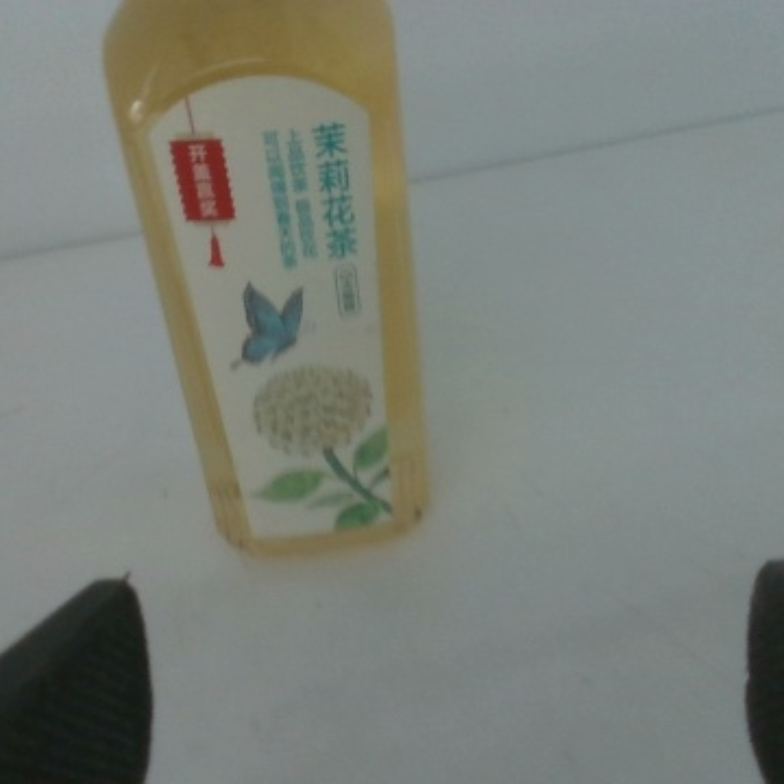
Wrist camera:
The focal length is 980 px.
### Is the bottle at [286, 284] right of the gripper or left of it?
Left.

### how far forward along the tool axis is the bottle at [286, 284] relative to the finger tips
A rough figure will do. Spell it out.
Eleven centimetres.

